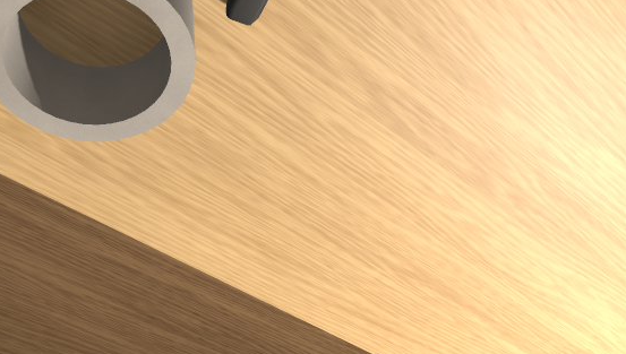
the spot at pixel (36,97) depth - 36.2 cm
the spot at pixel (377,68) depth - 43.2 cm
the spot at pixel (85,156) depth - 44.8 cm
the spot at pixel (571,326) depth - 65.9 cm
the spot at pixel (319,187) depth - 49.4 cm
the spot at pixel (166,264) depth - 167.9 cm
